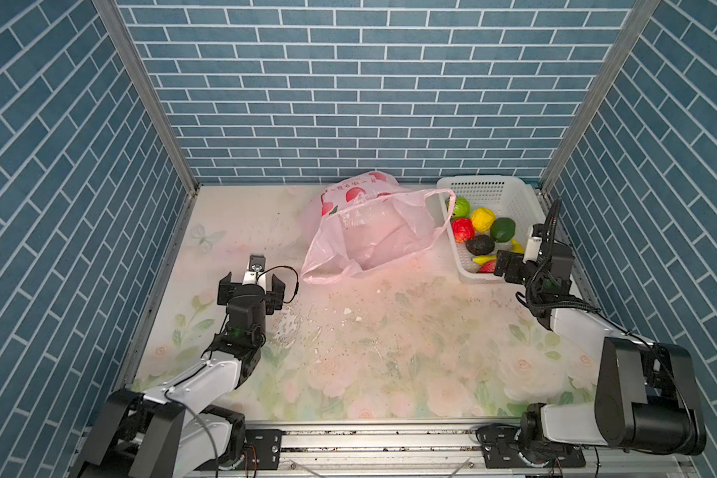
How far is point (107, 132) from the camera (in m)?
0.86
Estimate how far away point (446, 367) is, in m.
0.87
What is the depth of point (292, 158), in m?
1.20
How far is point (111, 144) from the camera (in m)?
0.87
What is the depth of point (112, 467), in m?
0.42
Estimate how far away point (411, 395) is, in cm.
83.0
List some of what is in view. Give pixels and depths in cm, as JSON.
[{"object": "dark avocado", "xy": [480, 245], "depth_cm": 102.0}, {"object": "pink plastic bag", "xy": [366, 223], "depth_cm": 113.3}, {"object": "white perforated plastic basket", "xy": [508, 197], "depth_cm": 116.1}, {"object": "yellow banana", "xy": [476, 260], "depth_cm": 101.7}, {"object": "dark green lime", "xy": [502, 229], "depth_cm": 106.8}, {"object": "red apple", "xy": [462, 229], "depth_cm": 103.8}]
